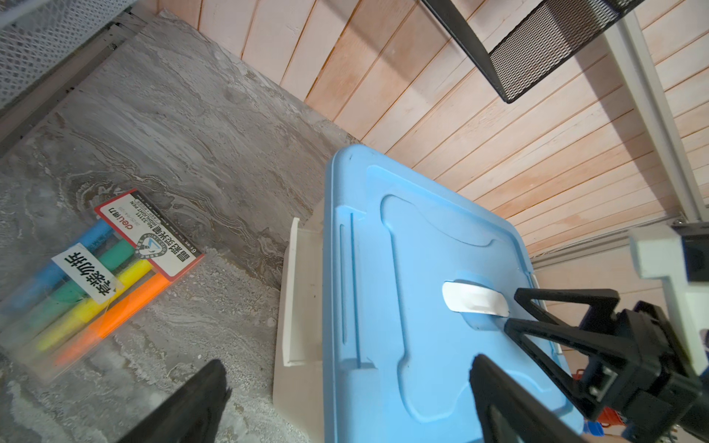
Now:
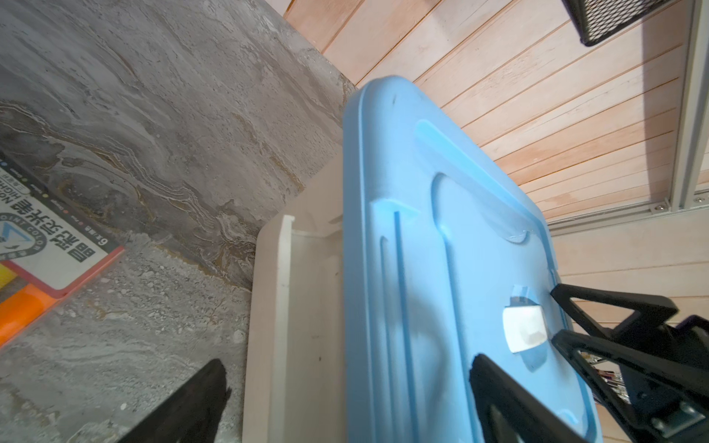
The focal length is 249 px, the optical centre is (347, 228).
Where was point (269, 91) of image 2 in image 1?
[294, 153]
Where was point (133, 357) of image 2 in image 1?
[205, 326]
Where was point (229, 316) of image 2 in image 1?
[265, 307]
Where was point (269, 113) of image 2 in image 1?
[293, 167]
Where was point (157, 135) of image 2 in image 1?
[223, 187]
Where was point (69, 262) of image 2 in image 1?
[177, 261]
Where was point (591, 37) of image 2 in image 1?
[509, 97]
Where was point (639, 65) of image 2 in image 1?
[596, 101]
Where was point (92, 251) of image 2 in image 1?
[188, 256]
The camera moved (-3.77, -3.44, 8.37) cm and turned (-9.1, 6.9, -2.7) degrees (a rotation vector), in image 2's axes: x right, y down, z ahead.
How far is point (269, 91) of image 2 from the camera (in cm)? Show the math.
Match in image 1: (294, 153)
Lens distortion: small, but non-square pixels can throw off triangulation
Depth ≈ 29.5 cm
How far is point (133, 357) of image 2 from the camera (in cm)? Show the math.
Match in image 1: (205, 326)
Lens distortion: small, but non-square pixels can throw off triangulation
Depth ≈ 16.7 cm
